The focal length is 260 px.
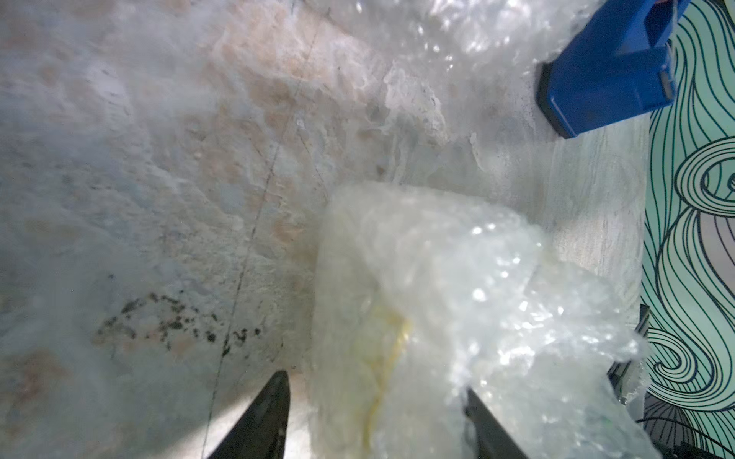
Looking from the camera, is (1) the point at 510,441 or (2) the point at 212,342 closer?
(1) the point at 510,441

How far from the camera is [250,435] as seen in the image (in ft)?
0.215

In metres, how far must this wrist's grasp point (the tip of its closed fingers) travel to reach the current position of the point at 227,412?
0.054

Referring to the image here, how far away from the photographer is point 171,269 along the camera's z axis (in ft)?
0.284

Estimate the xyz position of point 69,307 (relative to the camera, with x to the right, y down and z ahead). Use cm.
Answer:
(-8.5, 2.0, 7.5)

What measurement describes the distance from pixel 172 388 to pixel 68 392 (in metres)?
0.026

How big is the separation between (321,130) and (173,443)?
122mm

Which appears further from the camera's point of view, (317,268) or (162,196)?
(317,268)

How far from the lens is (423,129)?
5.65 inches

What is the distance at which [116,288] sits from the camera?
0.261 feet

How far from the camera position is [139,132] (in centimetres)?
8.0

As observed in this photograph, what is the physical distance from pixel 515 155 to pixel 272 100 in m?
0.181

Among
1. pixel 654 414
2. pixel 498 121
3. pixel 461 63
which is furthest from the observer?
pixel 654 414

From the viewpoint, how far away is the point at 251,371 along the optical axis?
102 millimetres

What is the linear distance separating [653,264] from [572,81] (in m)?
0.531

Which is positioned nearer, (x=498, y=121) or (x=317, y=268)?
(x=317, y=268)

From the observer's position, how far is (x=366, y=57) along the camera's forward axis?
4.71 inches

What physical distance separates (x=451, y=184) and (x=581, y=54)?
0.148m

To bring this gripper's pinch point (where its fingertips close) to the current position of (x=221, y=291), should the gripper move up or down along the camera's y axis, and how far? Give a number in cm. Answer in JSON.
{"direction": "up", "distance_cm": 3.0}

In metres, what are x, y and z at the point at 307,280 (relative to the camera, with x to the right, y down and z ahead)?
(-0.024, 0.019, 0.112)

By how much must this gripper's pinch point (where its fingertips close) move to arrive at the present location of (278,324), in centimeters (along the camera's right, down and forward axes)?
(-3.5, -1.5, 1.1)

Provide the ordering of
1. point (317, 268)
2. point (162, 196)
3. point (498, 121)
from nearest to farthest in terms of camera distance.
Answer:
point (162, 196) → point (317, 268) → point (498, 121)

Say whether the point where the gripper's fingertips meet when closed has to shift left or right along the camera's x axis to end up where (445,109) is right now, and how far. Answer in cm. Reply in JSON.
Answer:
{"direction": "right", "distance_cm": 4.8}

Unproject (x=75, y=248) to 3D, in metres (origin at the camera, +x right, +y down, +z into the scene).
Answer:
(-0.083, 0.004, 0.074)

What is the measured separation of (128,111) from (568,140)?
12.79 inches

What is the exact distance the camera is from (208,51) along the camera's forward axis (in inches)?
3.44

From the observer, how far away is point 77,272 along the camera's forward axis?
75 millimetres
